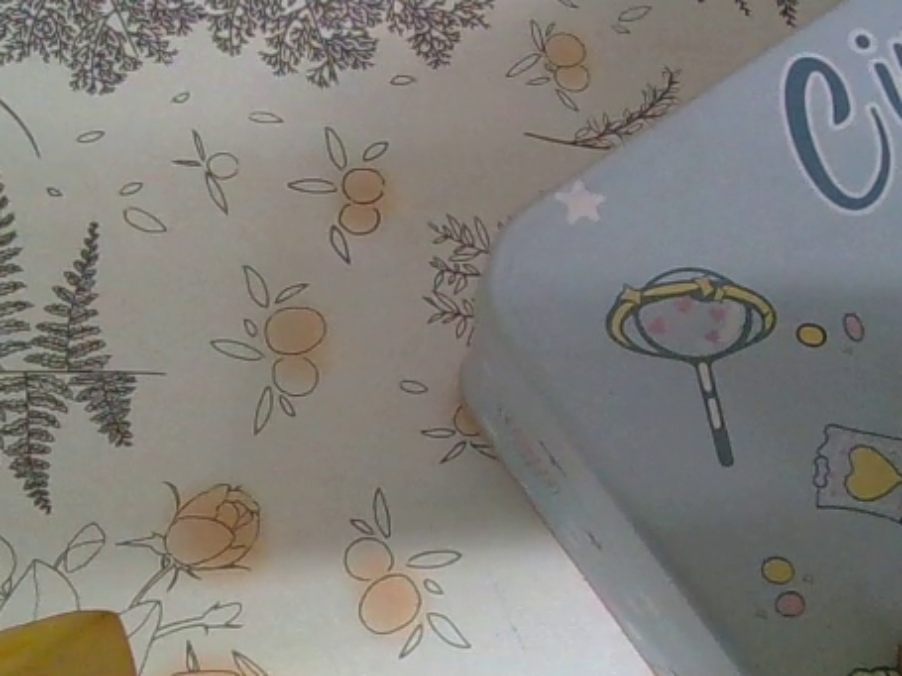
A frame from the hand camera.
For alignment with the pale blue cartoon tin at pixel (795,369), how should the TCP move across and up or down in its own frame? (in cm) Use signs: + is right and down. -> 3.7, -2.7
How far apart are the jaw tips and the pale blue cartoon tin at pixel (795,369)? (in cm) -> 5.0
